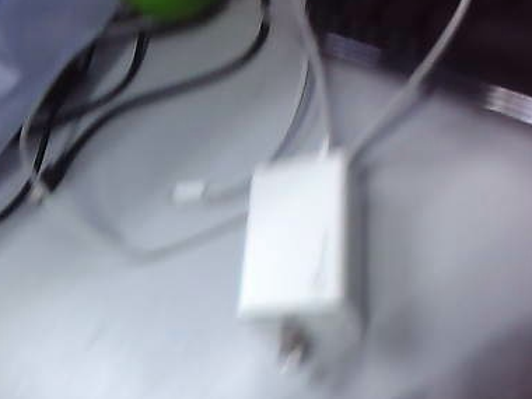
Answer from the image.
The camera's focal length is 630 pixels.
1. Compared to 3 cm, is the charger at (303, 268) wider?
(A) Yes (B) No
(A)
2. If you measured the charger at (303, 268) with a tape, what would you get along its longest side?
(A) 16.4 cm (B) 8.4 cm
(B)
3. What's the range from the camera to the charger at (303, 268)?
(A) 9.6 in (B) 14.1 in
(A)
